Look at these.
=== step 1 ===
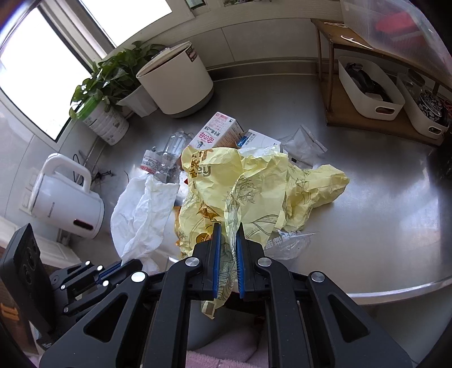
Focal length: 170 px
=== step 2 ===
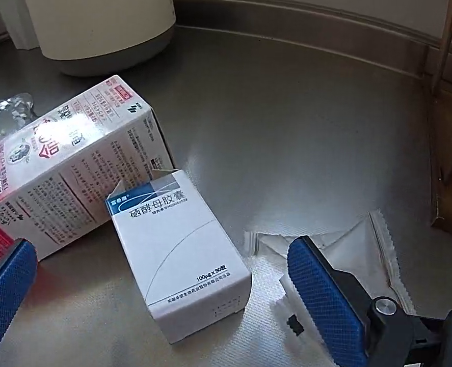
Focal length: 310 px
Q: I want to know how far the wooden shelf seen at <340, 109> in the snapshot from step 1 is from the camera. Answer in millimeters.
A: ~311 mm.
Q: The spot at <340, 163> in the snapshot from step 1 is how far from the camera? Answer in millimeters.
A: ~275 mm.
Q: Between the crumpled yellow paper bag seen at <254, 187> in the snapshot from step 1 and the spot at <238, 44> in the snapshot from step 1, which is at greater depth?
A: The spot at <238, 44> in the snapshot from step 1.
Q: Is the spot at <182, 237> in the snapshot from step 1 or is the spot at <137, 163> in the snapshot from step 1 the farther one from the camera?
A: The spot at <137, 163> in the snapshot from step 1.
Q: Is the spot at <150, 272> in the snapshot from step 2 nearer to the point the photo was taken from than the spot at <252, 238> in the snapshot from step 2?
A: Yes.
